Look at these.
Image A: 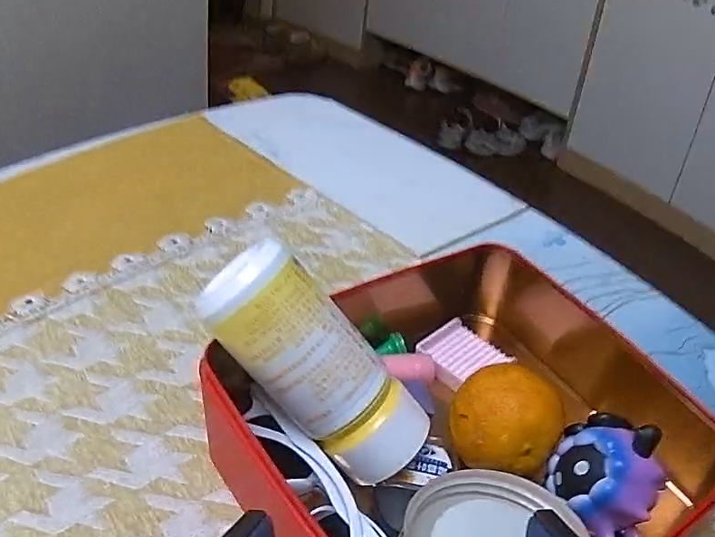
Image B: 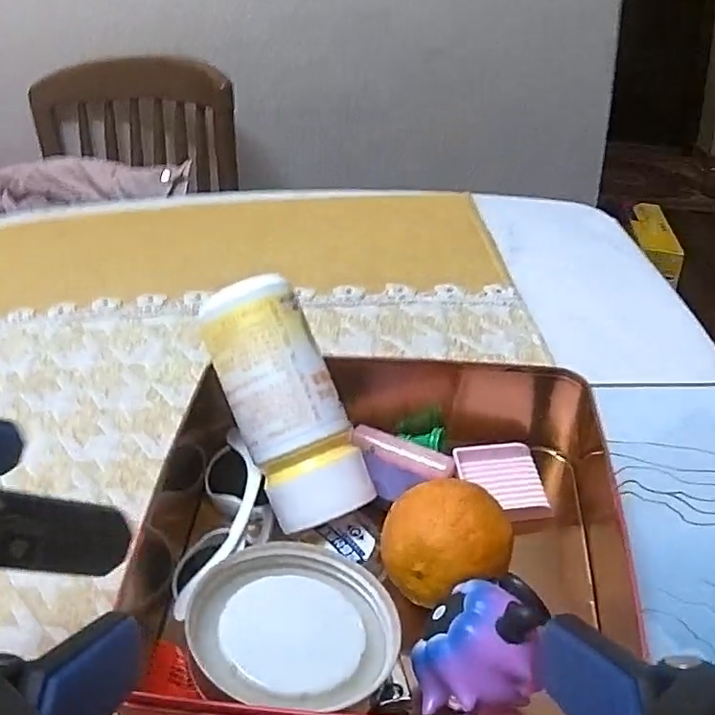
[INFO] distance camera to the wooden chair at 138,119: 112 cm
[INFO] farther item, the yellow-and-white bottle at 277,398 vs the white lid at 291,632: the yellow-and-white bottle
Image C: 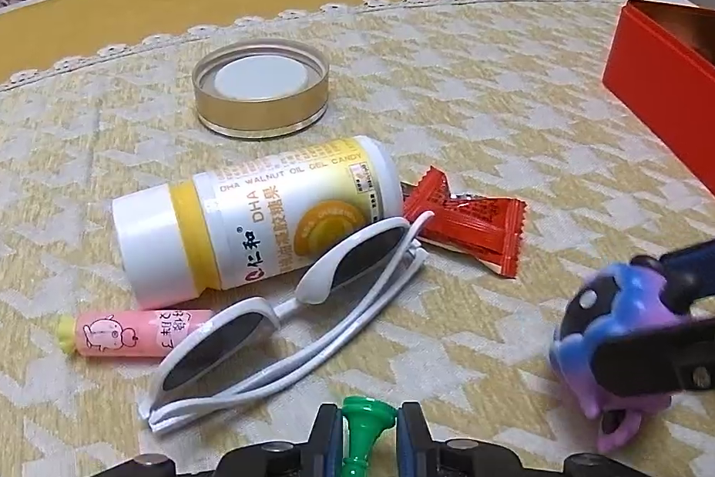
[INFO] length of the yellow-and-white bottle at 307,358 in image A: 11 cm
